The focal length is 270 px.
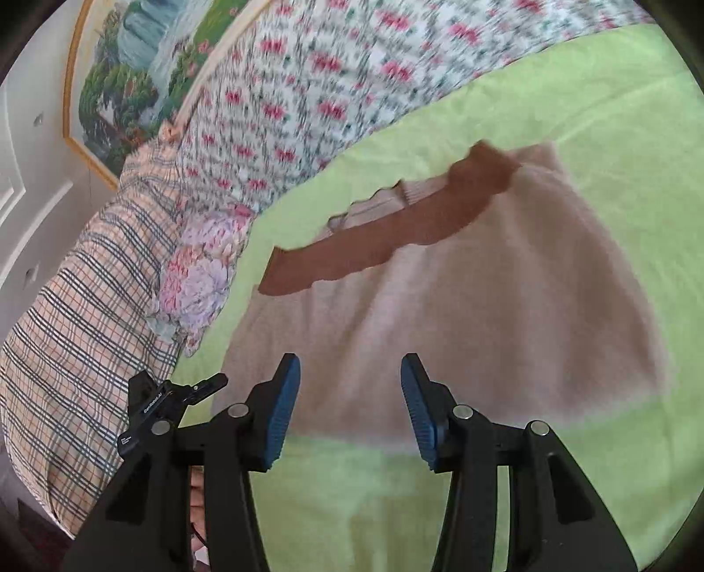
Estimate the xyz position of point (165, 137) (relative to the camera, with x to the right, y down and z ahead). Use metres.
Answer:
(-0.652, -0.539, 0.680)

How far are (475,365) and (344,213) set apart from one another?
320 millimetres

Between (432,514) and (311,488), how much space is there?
0.100 m

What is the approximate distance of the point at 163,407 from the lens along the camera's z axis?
0.204 meters

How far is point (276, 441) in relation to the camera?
76mm

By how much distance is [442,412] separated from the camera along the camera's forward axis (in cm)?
7.8

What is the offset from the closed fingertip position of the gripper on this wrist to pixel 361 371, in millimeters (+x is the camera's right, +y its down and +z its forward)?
(9, 30, 85)

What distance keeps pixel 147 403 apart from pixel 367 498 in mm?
216

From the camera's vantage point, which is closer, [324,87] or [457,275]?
[457,275]

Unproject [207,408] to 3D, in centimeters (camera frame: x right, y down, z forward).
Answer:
(-22.6, 18.9, 36.0)

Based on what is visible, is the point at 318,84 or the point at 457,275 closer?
the point at 457,275

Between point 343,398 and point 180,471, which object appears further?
point 343,398

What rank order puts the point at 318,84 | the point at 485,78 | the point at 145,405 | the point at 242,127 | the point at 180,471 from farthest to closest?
the point at 242,127 > the point at 318,84 > the point at 485,78 > the point at 145,405 > the point at 180,471

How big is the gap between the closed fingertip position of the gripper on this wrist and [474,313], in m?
0.098

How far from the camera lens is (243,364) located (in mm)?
349

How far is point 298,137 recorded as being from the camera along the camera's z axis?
47.6cm

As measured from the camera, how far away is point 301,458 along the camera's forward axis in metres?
0.191

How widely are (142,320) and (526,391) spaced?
81.8 cm

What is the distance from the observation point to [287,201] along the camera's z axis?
22.10 inches

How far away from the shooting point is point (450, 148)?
30.4 cm

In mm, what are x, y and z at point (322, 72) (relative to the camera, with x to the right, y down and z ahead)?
(-47, -379, 357)

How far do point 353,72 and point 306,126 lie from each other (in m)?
0.146

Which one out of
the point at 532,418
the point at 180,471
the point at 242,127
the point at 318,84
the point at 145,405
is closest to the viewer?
the point at 180,471

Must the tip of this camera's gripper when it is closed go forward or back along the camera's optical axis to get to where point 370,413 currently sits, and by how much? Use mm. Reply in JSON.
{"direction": "forward", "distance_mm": 55}

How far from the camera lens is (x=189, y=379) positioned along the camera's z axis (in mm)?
499

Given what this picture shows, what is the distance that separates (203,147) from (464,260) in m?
0.661

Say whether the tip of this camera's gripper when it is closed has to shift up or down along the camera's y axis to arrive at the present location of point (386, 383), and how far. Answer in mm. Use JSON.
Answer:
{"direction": "down", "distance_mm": 33}
